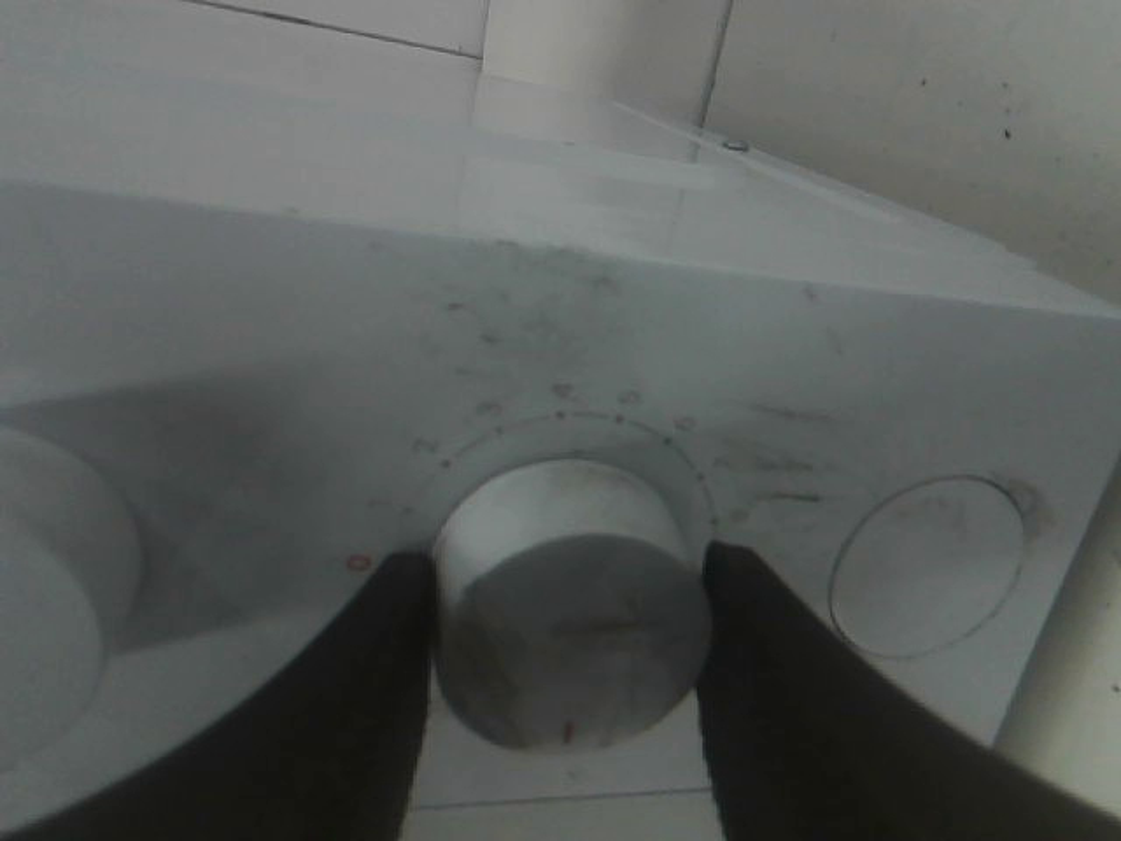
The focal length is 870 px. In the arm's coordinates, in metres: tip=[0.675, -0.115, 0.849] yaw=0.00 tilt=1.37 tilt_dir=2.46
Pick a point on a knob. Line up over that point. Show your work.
Knob: at (571, 614)
Going straight down, the gripper lands at: (561, 613)
Offset right in the picture ~ 0.010 m
Offset up in the picture ~ 0.000 m
Picture right, in the arm's axes = (cos(yaw), sin(yaw)) = (cos(0.00), sin(0.00)) = (1.000, 0.000)
Picture up, in the arm's axes = (-sin(yaw), cos(yaw)) = (0.000, 1.000)
Move = offset right * picture right + offset up * picture up = 0.010 * (1.000, 0.000) + 0.000 * (0.000, 1.000) = (0.010, 0.000) m
Target = tip + move = (0.675, -0.115) + (0.010, 0.000) = (0.685, -0.115) m
Distance to move = sqrt(0.010**2 + 0.000**2) = 0.010 m
Lined up before moving (within 0.02 m)? 0.010 < 0.02, so yes
